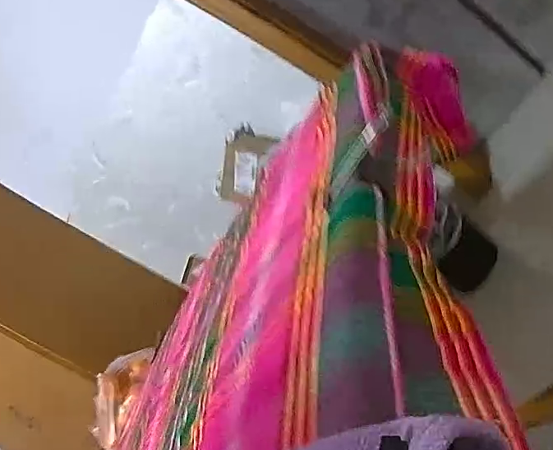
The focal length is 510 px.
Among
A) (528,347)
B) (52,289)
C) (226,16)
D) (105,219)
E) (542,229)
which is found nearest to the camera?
(528,347)

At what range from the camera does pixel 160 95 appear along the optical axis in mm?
1567

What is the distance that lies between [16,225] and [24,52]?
0.610 metres

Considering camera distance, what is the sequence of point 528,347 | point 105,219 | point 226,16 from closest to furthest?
point 528,347, point 226,16, point 105,219

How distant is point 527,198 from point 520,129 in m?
0.378

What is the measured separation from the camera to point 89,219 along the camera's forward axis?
6.073ft

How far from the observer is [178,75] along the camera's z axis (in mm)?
1526

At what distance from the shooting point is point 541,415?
2.656 ft

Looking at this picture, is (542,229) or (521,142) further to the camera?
(521,142)

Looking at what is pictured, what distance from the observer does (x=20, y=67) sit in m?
1.580

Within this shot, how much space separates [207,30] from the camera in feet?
4.727

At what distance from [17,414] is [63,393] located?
1.051 feet

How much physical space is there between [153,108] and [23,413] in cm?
113.6

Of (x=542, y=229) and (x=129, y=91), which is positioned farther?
(x=129, y=91)

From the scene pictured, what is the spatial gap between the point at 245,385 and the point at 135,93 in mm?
1495

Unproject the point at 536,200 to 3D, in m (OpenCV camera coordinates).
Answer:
(0.703, -0.086, 1.258)

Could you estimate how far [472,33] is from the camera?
1.559m

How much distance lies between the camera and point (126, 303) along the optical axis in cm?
175.0

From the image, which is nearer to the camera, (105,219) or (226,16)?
(226,16)

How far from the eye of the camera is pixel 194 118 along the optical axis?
1.590 metres

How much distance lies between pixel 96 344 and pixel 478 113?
1.519 metres

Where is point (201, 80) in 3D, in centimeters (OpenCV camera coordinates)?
(-24.7, -44.7, 152.2)

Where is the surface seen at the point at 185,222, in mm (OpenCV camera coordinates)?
(-329, -16, 1806)
